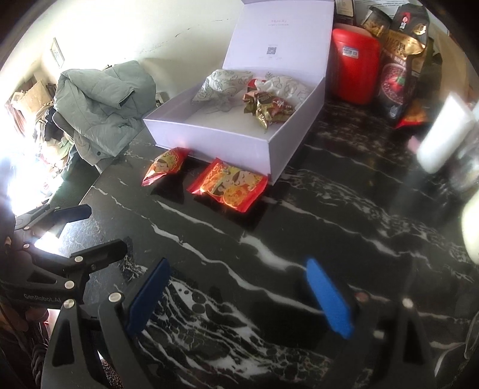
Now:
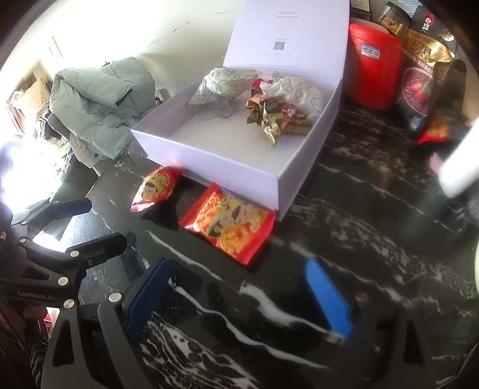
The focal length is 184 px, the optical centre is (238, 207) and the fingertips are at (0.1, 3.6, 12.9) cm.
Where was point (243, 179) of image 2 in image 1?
[241, 150]
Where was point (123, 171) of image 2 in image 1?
[132, 157]
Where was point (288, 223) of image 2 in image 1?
[279, 187]
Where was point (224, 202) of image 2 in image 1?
[226, 169]
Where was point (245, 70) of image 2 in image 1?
[242, 71]
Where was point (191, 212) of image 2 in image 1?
[198, 180]
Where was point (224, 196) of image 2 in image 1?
[226, 165]
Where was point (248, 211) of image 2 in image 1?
[245, 175]
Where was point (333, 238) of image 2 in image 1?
[318, 198]
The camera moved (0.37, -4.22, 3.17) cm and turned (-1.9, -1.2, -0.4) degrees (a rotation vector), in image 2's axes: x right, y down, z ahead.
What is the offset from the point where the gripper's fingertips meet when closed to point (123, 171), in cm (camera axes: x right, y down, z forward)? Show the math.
Same point in image 1: (132, 157)
Lens distortion: too large to triangulate
Depth by eye ≈ 26.0 cm
Right of the camera ≈ -19.1 cm
Down from the camera ≈ -5.9 cm
Offset = (right, down, depth) - fingertips = (-19.1, -5.9, 26.0) - (0.1, 3.6, 12.9) = (-19.2, -9.5, 13.1) cm
Between the fingers? no
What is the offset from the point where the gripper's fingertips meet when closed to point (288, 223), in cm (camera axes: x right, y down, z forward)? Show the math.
Same point in image 1: (279, 187)
Lens distortion: small
Corrected for the turn = (279, 187) rotated by (1.9, 1.2, 0.4) degrees = (283, 181)
Disparity in y = 181 - 223 = -42 px
Pixels from centre = 181 - 207 = -26 px
Depth = (focal length * move down - pixels from centre * move ahead) / disparity = (184 * (-4.22) - (-26) * 3.17) / (-42) = (-776.48 - (-82.42)) / (-42) = -694.06 / (-42) = 16.5 cm
Right of the camera ≈ 4.6 cm
Down from the camera ≈ 1.6 cm
Offset = (right, down, depth) - fingertips = (4.6, 1.6, 16.5) - (0.1, 3.6, 12.9) = (4.5, -2.0, 3.6) cm
Between the fingers? no
